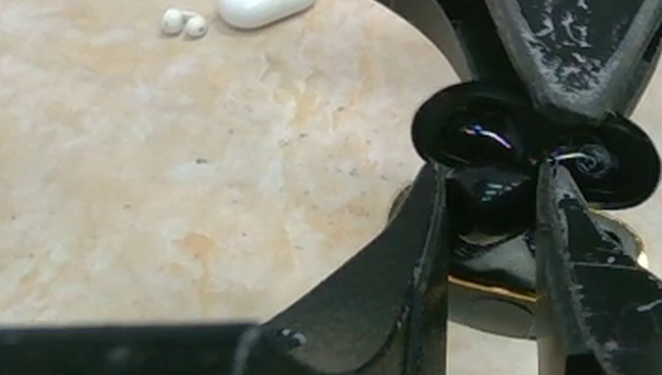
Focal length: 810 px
1. How far does the glossy black charging case at pixel (531, 156) lie from the point of view of this shot (centimetres)?
15.6 cm
2. How far does the spot at (85, 280) lie from the point of view of this shot (centimetres)?
42.1 cm
3. How far does the spot at (516, 270) lie from the point of view of this shot (centimetres)?
16.0 cm
4. How far does the spot at (359, 156) lie from the point of view of this shot (centimetres)?
46.0 cm
5. How far does the spot at (565, 201) lie from the point of view of this shot (centimetres)?
12.5 cm
6. How far does the spot at (89, 115) lie from the point of view of this shot (centimetres)?
49.9 cm
7. I need to know which is nearer the camera, the spot at (379, 147) or the spot at (456, 338).
the spot at (456, 338)
8. The spot at (359, 156) and the glossy black charging case at pixel (531, 156): distance (centimetres)?
30.5 cm
